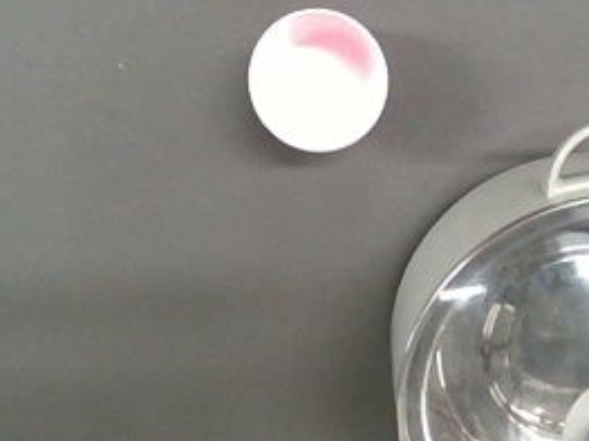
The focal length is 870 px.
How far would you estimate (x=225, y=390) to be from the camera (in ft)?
2.00

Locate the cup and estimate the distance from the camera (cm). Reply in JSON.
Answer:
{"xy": [316, 81], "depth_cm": 51.2}

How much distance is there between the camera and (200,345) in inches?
23.80

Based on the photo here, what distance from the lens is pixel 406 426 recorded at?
46.3 cm

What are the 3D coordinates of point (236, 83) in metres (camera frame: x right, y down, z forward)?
(-0.035, -0.087, 0.562)

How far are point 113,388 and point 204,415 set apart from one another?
0.07 meters

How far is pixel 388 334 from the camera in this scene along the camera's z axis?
588mm

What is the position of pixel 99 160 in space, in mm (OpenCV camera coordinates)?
(-124, -39, 583)

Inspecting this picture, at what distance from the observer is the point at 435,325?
453 millimetres

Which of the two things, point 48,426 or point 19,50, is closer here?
point 19,50

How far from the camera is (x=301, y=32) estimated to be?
1.656ft

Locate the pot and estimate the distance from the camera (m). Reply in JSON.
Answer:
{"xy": [462, 285], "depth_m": 0.447}

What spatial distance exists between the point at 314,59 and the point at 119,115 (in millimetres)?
140

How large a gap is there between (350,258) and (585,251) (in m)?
0.15

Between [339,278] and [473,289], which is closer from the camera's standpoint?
[473,289]

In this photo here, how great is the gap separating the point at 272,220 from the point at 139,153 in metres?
0.10

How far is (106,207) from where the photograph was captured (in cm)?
58.9

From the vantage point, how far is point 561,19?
527 mm

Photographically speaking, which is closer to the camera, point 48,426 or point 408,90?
point 408,90
